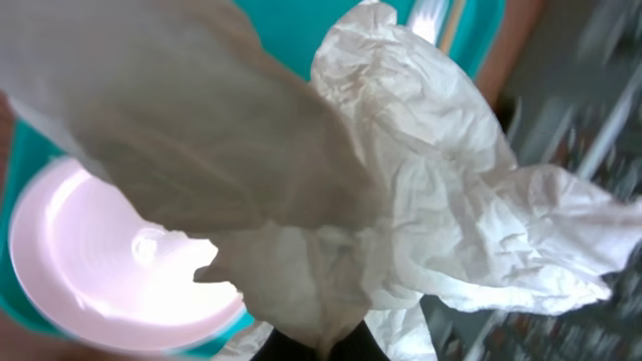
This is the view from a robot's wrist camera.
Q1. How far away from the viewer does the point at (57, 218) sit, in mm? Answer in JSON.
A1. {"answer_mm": 247}

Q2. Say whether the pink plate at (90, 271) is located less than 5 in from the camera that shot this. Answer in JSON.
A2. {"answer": false}

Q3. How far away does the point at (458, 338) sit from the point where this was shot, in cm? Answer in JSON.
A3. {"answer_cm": 25.7}

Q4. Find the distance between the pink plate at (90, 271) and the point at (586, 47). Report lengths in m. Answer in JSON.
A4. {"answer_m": 0.419}

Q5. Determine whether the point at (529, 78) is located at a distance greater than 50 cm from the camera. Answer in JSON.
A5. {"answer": false}

